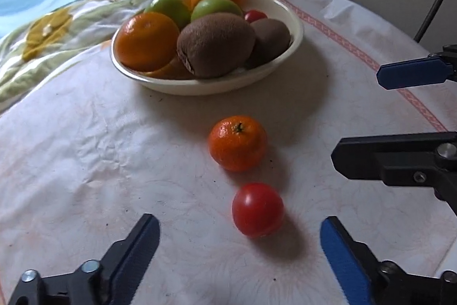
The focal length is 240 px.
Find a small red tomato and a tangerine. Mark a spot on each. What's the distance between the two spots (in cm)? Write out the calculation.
Small red tomato: at (258, 212), depth ≈ 13.0 cm
Tangerine: at (238, 139), depth ≈ 14.8 cm
Offset in the image plane ≈ 4.2 cm
Depth offset = 14.8 - 13.0 = 1.8 cm
Total distance = √(offset in the image plane² + depth offset²) = √(4.2² + 1.8²) = 4.6 cm
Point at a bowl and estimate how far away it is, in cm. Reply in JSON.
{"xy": [269, 5], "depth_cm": 24.8}
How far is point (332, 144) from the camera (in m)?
0.18
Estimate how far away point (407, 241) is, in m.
0.14
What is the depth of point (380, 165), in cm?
7.4
